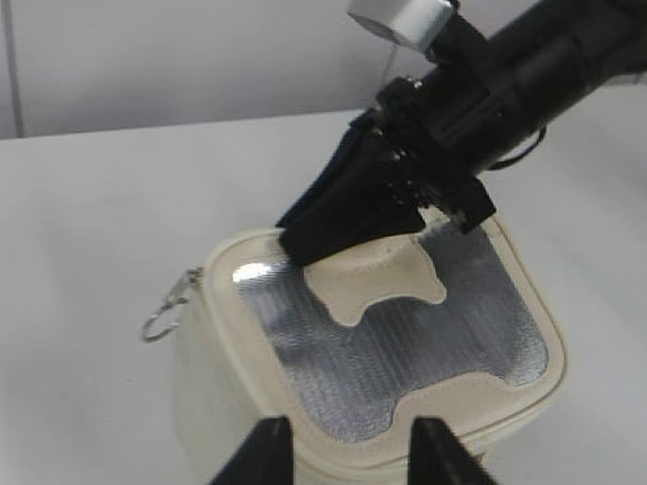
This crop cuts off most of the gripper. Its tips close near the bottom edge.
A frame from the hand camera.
(1) Fingertips: closer than 200 millimetres to the bag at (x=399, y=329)?
1) No
2) Yes
Solution: 2
